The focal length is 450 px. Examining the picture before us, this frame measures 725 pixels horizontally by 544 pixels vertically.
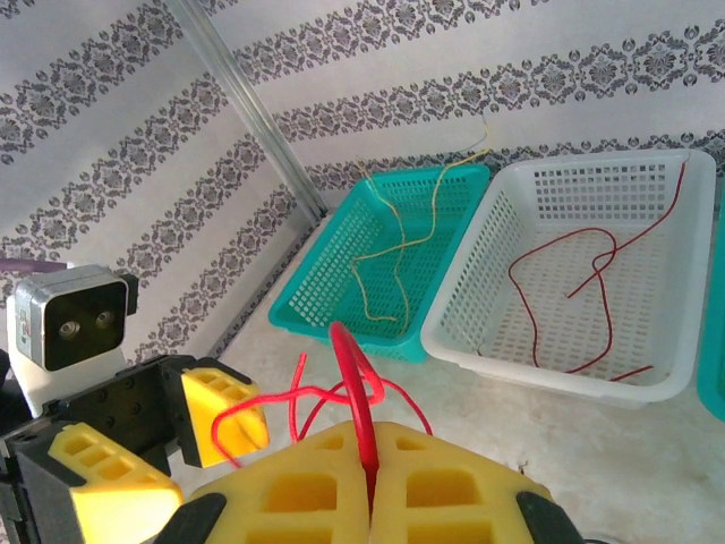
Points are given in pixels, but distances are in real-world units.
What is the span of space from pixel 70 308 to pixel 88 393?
1.81 inches

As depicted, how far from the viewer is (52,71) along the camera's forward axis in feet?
2.127

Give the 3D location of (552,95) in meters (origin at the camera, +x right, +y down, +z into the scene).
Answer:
(0.260, -0.249, 0.608)

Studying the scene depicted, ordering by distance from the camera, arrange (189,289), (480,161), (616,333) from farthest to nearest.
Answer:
(189,289) → (480,161) → (616,333)

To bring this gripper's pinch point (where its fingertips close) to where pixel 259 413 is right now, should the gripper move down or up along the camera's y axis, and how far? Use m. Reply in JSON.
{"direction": "down", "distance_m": 0.035}

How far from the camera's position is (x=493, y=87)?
2.101 feet

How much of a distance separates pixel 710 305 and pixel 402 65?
0.520 m

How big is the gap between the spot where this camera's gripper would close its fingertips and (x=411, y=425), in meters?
0.505

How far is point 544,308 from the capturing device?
0.590 m

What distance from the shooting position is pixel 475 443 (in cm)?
51.9

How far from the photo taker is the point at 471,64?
0.630m

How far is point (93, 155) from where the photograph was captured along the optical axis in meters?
0.703

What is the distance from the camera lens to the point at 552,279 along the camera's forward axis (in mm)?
617

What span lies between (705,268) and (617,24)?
29.6 cm

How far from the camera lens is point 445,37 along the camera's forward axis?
620 millimetres

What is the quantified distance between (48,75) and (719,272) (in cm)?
87.7

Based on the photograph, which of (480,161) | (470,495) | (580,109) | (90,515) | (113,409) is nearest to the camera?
(470,495)

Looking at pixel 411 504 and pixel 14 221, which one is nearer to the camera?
pixel 411 504

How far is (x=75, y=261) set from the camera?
27.52 inches

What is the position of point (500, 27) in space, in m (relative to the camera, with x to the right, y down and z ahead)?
(0.178, -0.323, 0.574)

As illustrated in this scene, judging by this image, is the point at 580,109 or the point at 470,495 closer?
the point at 470,495

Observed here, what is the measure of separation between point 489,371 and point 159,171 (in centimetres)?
65.6

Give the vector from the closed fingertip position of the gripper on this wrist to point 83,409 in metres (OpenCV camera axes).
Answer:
(-0.139, 0.030, 0.125)

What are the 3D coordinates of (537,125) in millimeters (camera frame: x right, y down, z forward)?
(257, -223, 651)

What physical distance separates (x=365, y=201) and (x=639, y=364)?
0.512m

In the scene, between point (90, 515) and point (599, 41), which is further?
point (599, 41)

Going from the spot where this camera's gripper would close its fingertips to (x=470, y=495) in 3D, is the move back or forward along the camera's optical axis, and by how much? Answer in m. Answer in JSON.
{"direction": "back", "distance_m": 0.027}
